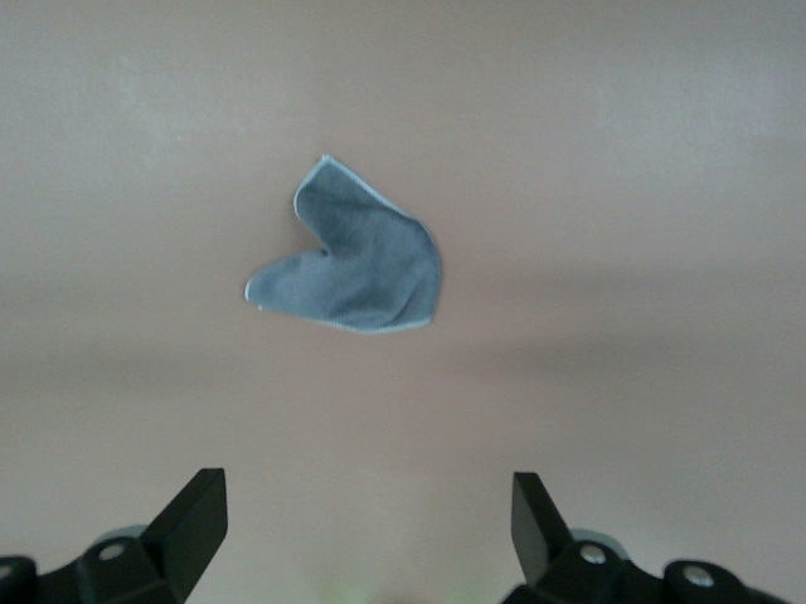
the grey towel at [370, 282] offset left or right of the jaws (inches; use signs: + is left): 1
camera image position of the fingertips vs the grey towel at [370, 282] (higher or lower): lower
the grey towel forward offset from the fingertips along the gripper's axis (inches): 15
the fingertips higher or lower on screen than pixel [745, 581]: higher
